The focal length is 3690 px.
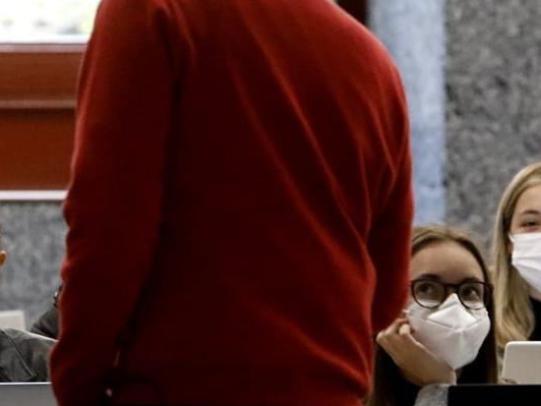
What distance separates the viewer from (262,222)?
4659mm

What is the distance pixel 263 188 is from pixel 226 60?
0.17 meters

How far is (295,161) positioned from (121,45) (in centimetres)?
31

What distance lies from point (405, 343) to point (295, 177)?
2.31 metres

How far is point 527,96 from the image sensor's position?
39.4ft

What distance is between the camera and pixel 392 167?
16.6ft

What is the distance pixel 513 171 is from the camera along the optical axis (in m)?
12.0

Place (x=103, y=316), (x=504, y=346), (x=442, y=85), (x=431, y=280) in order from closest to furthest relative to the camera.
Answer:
(x=103, y=316) < (x=431, y=280) < (x=504, y=346) < (x=442, y=85)

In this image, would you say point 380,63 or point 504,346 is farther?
point 504,346

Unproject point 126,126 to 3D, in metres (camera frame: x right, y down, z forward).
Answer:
(-0.18, -0.09, 4.54)

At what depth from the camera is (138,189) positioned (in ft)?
14.8

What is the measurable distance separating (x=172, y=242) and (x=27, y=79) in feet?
28.0

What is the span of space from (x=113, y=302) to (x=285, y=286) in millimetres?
260

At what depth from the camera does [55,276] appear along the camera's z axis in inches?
509

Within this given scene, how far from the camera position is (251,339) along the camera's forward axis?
15.1ft

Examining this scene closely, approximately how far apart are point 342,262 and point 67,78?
847 centimetres

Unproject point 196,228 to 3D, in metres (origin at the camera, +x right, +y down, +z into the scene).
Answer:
(-0.09, 0.03, 4.64)

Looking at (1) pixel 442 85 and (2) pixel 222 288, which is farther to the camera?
(1) pixel 442 85

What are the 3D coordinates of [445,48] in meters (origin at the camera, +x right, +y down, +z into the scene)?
(0.57, -0.50, 11.96)

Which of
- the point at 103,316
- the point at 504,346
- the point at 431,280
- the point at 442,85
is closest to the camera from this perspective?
the point at 103,316

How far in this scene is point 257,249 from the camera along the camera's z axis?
15.2ft

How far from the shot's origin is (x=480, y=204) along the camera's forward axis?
39.5 ft
